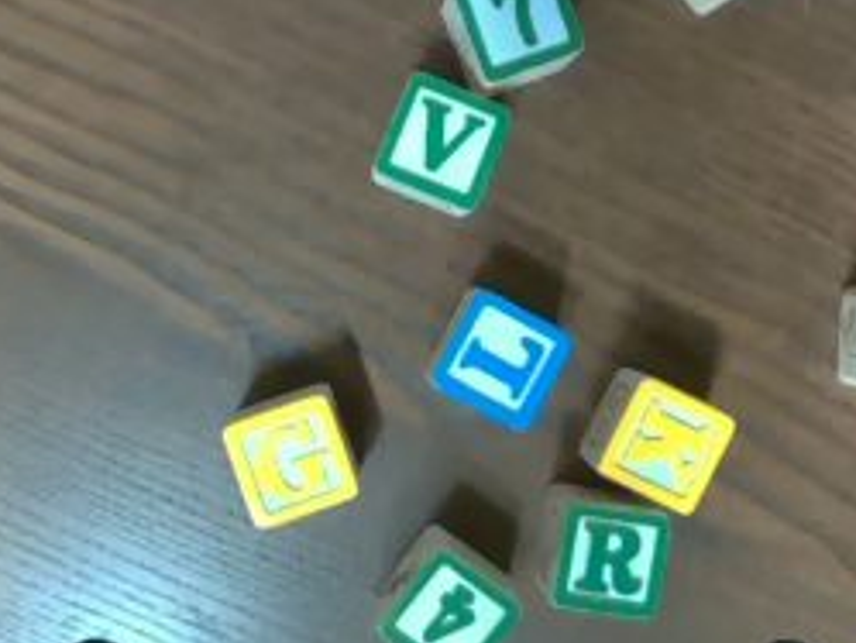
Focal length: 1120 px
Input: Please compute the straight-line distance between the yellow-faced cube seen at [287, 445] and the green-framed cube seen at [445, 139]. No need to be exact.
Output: 9 centimeters.
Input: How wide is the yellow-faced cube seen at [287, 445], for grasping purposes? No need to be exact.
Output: 3 centimeters.
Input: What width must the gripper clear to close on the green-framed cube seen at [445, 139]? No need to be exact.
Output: 3 centimeters.
